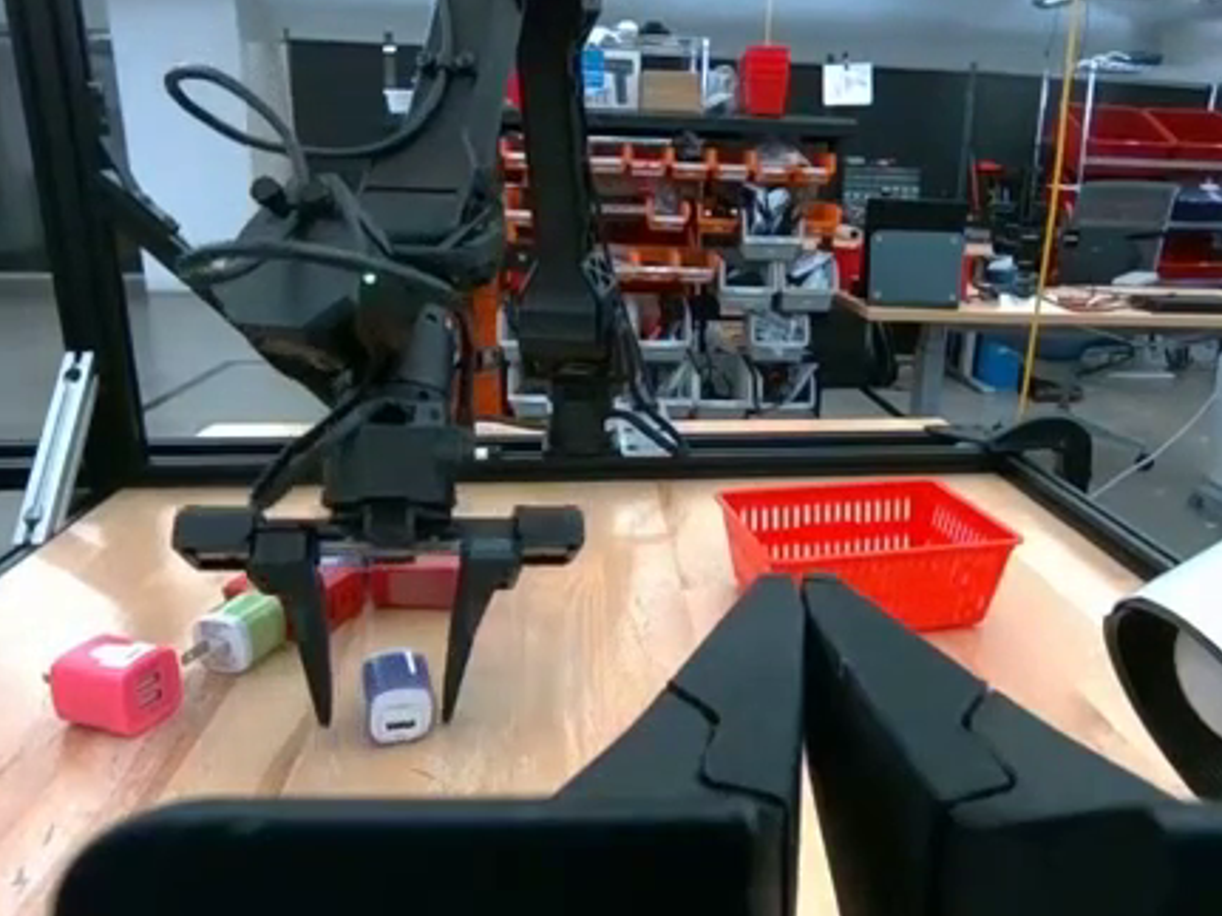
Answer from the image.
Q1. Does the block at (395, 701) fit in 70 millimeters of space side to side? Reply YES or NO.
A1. YES

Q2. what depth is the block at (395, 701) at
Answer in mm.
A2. 414 millimeters

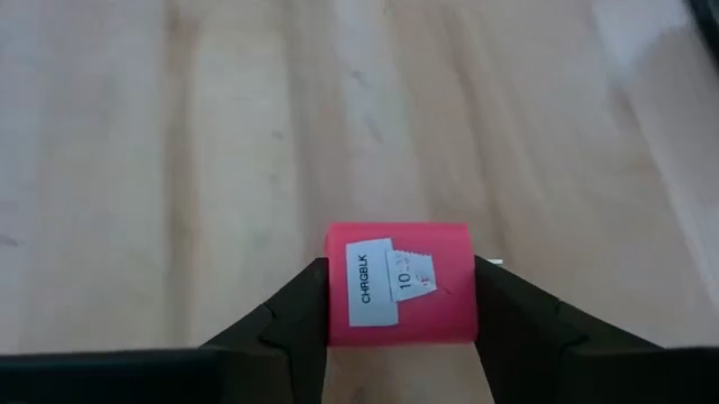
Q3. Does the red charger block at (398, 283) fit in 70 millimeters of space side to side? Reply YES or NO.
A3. YES

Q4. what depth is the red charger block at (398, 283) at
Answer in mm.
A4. 91 millimeters

